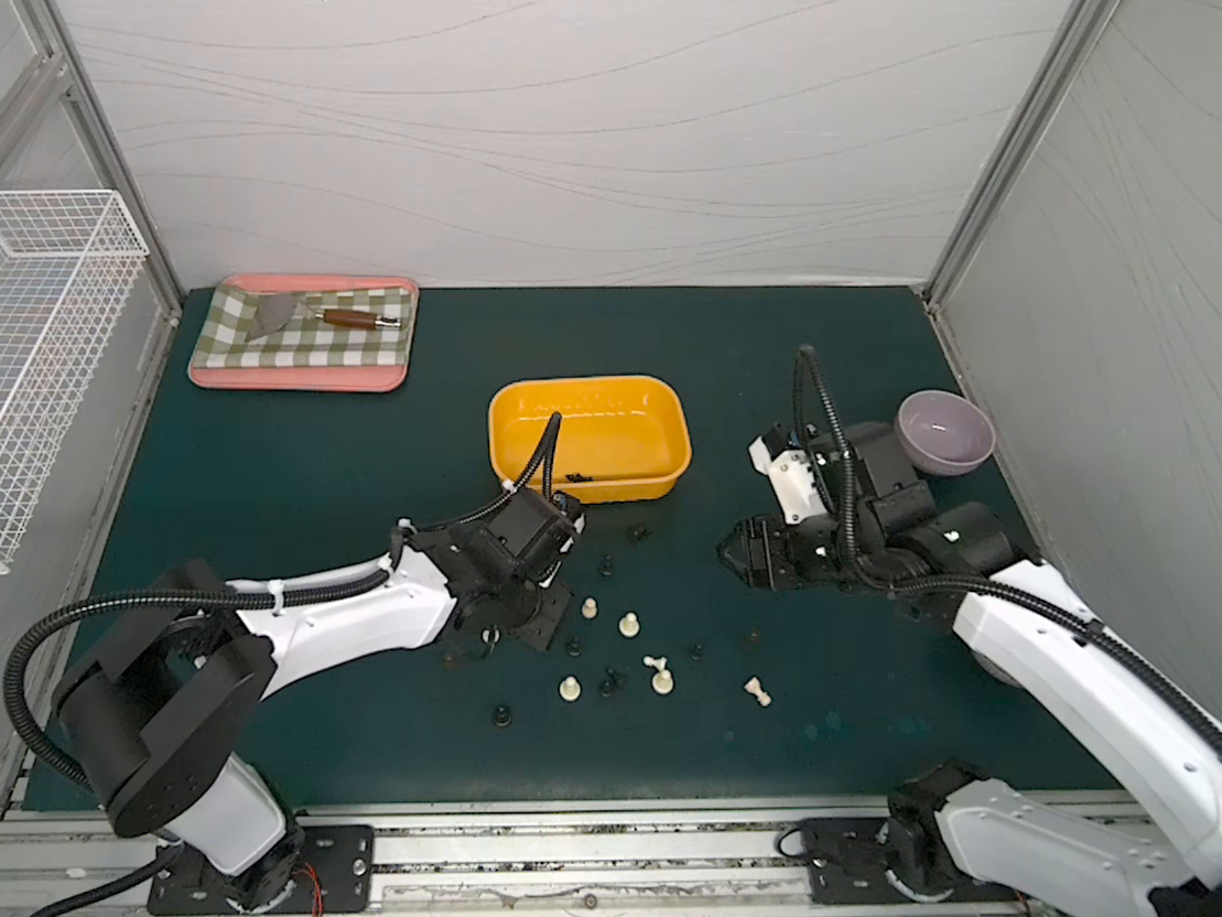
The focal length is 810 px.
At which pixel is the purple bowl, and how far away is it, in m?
(938, 432), 1.049 m
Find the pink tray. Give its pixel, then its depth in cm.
(259, 378), 112.9 cm
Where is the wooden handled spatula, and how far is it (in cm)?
(273, 310), 120.7 cm
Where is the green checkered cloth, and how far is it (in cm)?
(304, 338), 117.3 cm
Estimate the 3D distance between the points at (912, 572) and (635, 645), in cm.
39.5
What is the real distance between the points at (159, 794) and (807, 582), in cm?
52.7
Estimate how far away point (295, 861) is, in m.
0.666
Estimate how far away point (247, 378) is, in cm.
112.9
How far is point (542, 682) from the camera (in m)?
0.852
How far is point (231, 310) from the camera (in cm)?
118.9
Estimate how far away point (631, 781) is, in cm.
80.3
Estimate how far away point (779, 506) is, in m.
0.721
